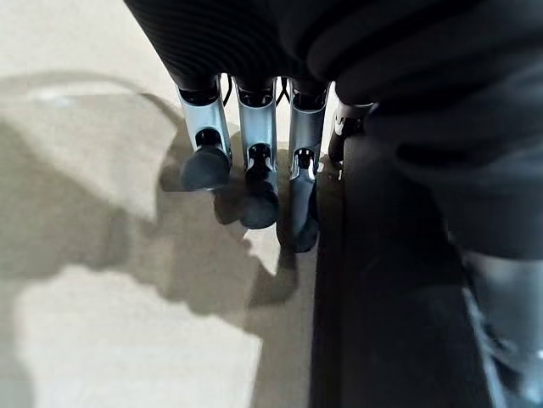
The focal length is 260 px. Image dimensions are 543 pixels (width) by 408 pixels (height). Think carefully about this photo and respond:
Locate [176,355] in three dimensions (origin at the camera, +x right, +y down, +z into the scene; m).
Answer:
(-0.039, 0.053, 0.104)

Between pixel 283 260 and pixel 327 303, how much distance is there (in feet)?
0.10

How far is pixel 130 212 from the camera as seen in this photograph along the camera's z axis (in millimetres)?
123

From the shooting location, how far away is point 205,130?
11.0 cm

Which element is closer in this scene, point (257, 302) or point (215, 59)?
point (215, 59)

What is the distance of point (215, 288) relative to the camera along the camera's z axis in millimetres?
118

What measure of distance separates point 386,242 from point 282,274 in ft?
0.18

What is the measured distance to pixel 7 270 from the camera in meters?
0.10

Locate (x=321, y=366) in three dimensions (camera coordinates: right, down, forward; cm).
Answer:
(1.9, 6.4, 11.5)

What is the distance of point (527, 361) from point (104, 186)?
6.50 inches

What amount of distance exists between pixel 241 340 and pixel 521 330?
0.301 feet

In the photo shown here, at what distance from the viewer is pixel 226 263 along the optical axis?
0.406 feet

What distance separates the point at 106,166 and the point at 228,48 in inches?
3.68

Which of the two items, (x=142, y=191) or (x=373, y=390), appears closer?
(x=373, y=390)

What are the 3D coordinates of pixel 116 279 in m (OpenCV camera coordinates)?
(-0.067, 0.025, 0.110)

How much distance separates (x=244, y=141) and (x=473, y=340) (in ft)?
0.34

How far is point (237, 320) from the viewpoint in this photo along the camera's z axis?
0.11 m

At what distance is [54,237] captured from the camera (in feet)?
0.36

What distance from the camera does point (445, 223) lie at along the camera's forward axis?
71 millimetres

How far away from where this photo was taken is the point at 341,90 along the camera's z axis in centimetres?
6.4
